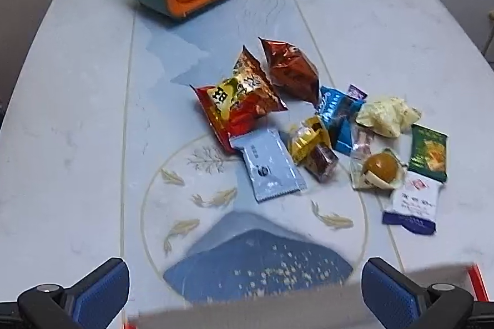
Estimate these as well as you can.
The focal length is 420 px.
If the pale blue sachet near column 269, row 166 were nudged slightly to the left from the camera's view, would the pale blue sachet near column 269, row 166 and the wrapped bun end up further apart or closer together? Further apart.
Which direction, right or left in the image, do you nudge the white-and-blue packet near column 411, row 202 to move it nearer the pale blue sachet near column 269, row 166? Left.
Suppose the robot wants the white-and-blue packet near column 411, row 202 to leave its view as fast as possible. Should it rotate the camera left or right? Left.
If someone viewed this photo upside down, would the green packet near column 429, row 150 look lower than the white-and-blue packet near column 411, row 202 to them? Yes.
